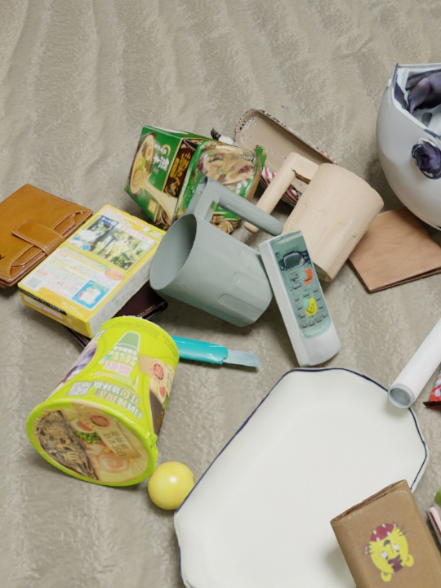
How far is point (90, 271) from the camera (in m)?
0.745
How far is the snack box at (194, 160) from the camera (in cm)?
83.0
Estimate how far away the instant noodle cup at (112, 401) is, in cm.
66.4
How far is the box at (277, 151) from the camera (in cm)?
91.5
